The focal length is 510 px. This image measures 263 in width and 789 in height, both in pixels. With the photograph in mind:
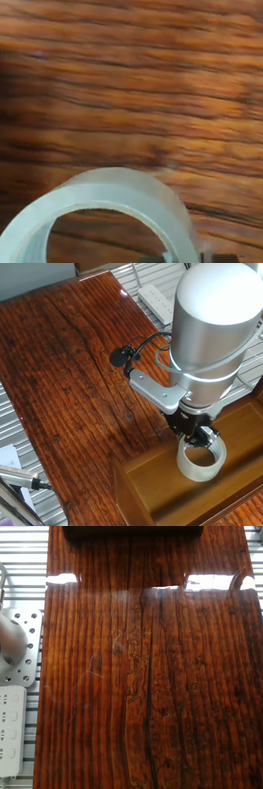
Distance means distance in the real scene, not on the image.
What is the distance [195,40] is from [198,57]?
0.017 m

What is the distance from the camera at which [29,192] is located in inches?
20.88

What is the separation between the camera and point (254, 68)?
498mm

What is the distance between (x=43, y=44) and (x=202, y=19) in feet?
0.526

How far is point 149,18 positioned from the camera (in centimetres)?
50.8

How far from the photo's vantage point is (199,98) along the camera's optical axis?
19.91 inches

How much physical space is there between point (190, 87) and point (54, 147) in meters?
0.148

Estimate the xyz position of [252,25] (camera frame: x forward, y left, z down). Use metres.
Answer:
(0.496, -0.120, -0.106)

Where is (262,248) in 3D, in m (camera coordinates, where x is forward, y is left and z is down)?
(0.506, -0.132, 0.119)

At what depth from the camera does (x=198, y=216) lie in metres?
0.511

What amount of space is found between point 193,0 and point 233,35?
5.3 centimetres

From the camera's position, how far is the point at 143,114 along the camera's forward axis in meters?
0.513

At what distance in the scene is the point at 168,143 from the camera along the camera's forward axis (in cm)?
51.1

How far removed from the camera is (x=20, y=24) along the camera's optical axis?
524 millimetres

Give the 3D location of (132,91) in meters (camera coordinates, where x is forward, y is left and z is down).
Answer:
(0.513, -0.001, -0.040)

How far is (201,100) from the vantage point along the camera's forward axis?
1.659 ft

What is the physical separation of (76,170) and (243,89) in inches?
7.32

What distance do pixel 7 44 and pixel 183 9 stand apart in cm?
17.8
